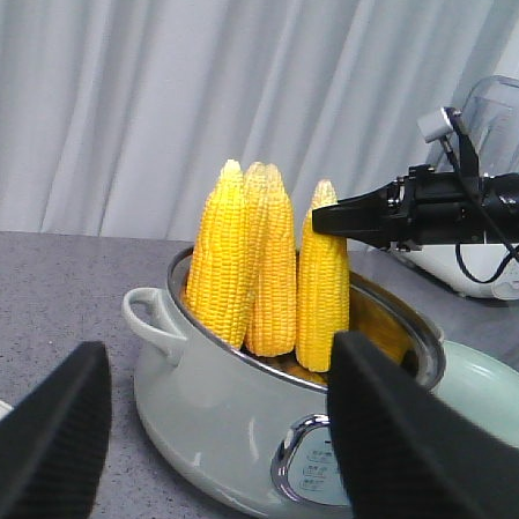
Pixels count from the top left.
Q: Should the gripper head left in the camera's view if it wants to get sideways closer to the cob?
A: No.
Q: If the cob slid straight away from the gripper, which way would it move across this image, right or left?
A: Right.
